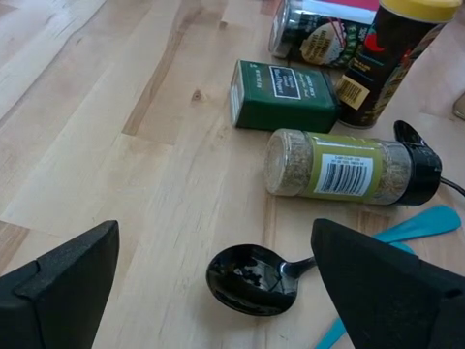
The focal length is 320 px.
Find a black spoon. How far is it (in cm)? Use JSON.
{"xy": [251, 279], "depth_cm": 15.8}
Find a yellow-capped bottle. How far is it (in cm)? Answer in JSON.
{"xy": [387, 59], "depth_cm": 23.3}
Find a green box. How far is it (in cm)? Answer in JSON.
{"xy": [282, 94], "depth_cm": 24.7}
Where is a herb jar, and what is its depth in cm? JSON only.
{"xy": [351, 167], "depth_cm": 19.5}
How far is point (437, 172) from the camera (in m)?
0.200
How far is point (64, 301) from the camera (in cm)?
7.0
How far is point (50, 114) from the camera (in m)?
0.252
